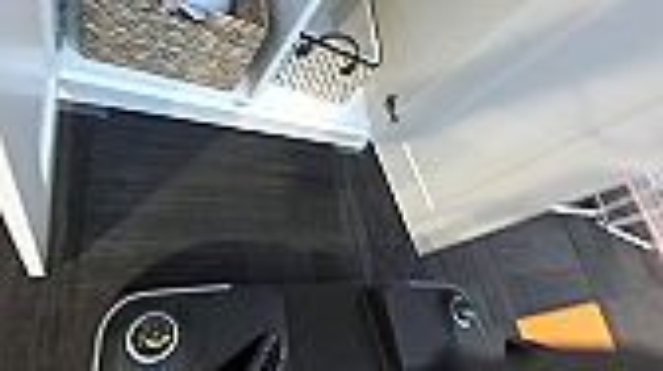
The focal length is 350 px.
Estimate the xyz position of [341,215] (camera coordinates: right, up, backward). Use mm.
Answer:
(41, -55, -991)

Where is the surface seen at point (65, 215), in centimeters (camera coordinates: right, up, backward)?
(-48.0, -3.6, -64.5)

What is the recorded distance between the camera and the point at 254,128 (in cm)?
92.9

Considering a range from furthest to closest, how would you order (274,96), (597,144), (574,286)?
(574,286) → (274,96) → (597,144)

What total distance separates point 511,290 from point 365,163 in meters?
0.72

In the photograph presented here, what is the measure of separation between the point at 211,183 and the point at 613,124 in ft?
2.55

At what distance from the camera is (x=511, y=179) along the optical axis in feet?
2.35

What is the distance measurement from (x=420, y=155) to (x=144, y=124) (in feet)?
2.19

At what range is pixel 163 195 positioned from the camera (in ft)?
2.47

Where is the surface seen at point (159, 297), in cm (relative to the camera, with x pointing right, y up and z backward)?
(-20.6, -12.7, -43.5)

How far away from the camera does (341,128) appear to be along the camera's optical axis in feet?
3.33

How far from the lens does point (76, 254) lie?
634 millimetres

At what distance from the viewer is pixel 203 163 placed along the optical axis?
2.714 feet

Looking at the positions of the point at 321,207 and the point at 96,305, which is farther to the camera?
the point at 321,207

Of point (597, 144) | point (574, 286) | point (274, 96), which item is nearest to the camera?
point (597, 144)

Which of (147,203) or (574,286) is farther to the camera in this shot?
(574,286)

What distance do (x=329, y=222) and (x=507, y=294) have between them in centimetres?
74.8

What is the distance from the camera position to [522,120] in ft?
2.27

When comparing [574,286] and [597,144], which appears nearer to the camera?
[597,144]

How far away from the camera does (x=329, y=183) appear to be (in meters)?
1.01

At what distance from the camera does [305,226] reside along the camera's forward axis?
91.4 centimetres

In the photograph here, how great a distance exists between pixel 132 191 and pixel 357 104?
665 millimetres

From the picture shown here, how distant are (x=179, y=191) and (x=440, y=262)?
2.639 feet
